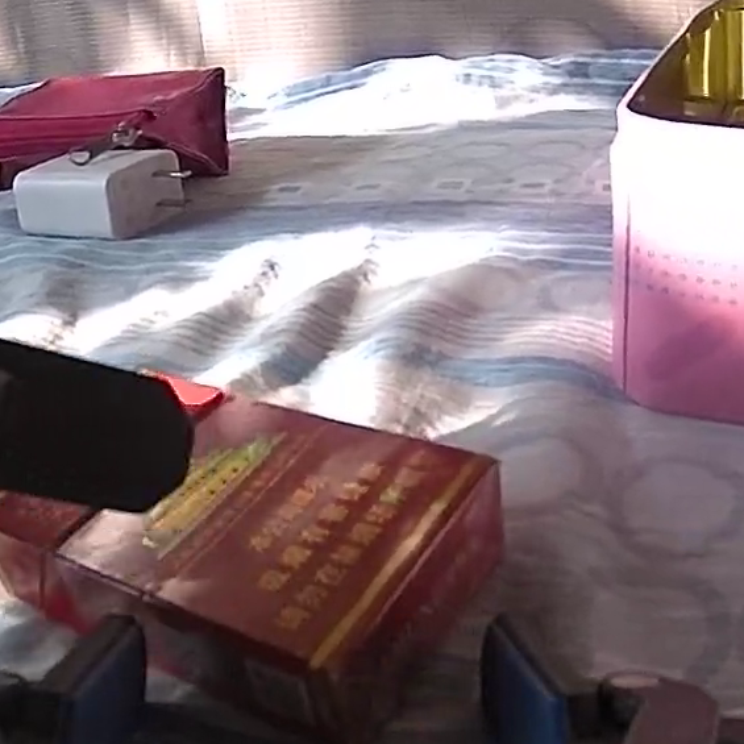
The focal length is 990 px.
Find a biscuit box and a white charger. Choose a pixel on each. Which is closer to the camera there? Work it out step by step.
Biscuit box: at (314, 556), depth ≈ 14.5 cm
White charger: at (102, 192), depth ≈ 37.0 cm
Depths: 14.5 < 37.0
Closer to the camera: biscuit box
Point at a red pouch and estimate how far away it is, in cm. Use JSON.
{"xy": [152, 109], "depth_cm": 40.5}
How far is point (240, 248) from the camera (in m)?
0.356
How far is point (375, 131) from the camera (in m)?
0.490
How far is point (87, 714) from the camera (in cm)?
10.5
